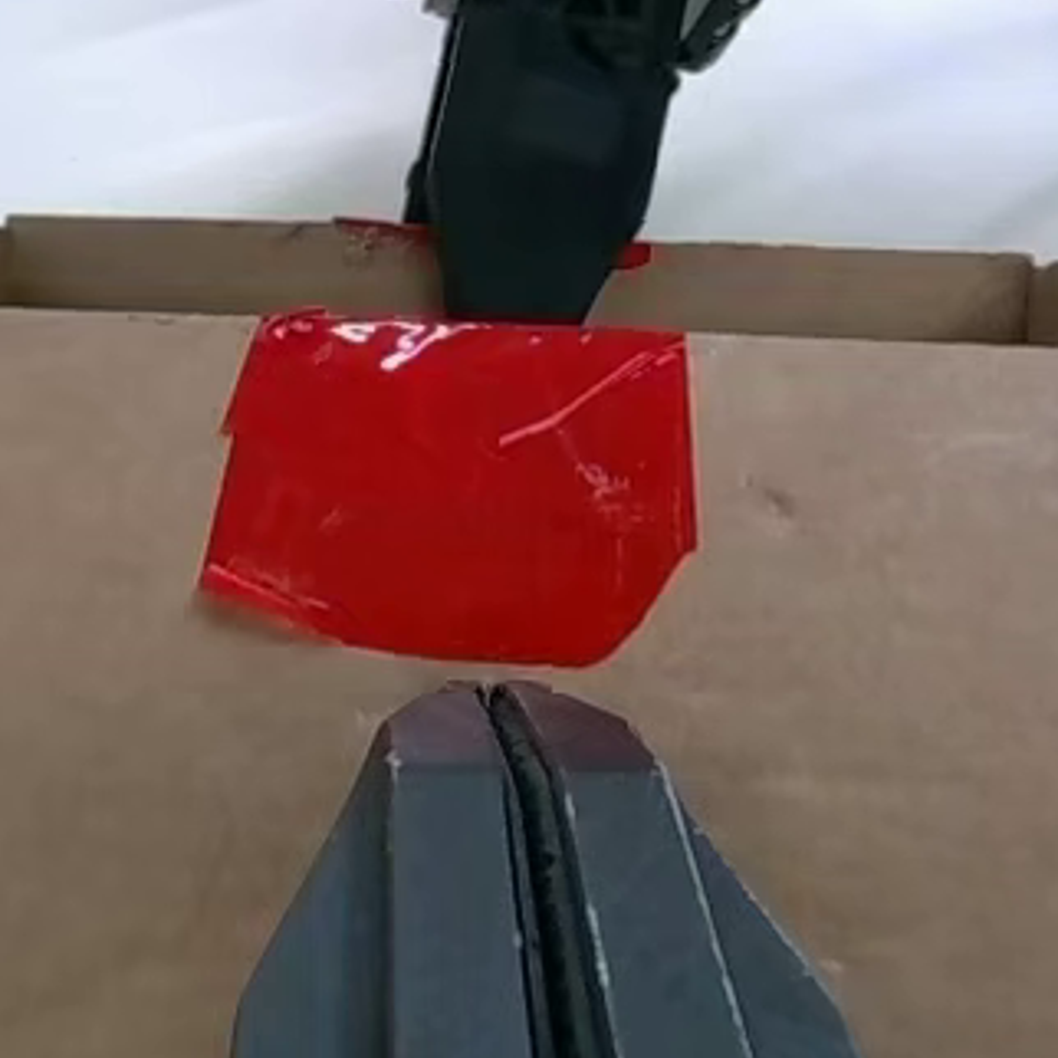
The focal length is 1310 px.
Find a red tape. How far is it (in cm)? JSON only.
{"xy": [448, 491], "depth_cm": 12.0}
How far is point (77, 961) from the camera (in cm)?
9.5
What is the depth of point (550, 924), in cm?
6.6
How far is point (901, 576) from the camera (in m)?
0.112
